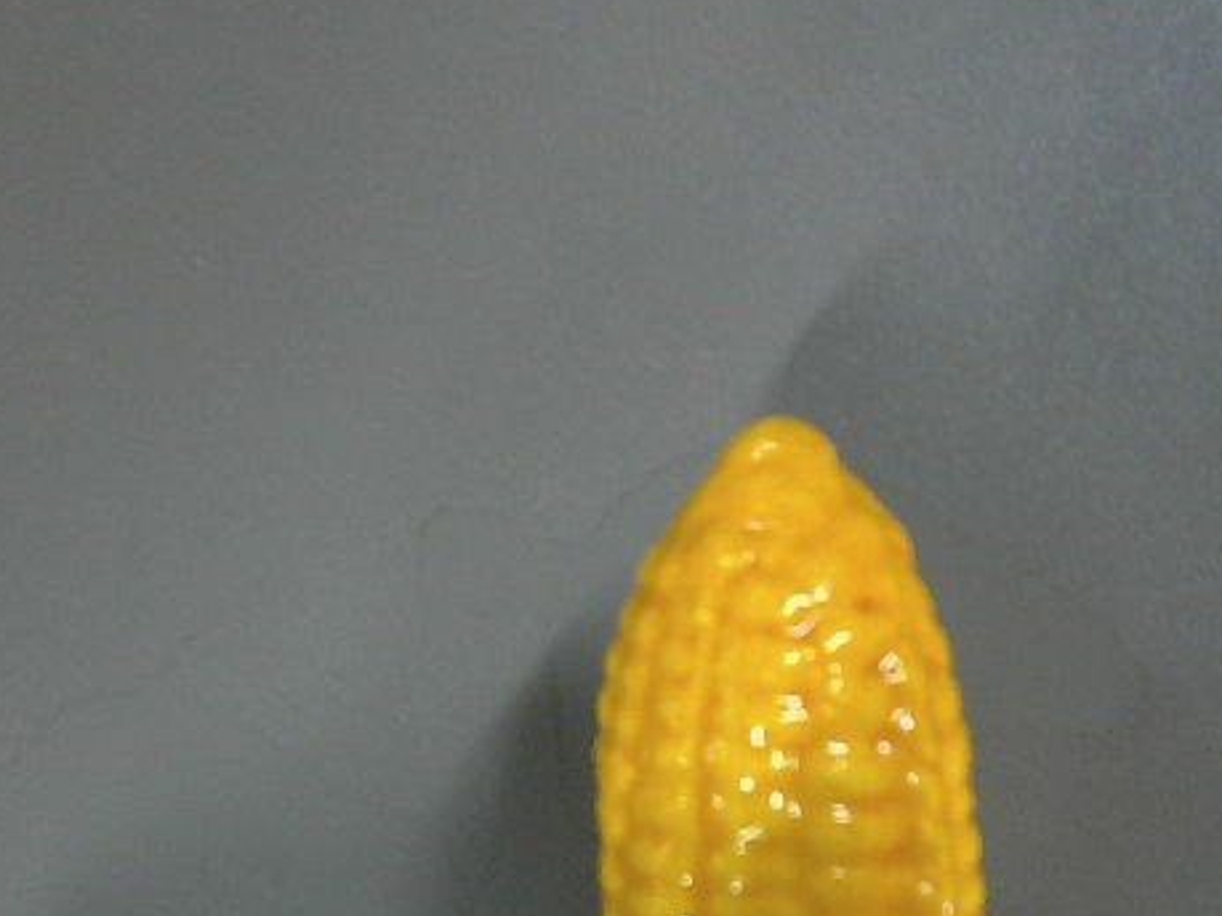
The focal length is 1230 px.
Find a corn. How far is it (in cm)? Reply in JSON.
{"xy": [792, 888], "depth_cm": 12.3}
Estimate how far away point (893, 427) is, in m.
0.176
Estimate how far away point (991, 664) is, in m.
0.179
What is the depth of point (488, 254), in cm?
17.8
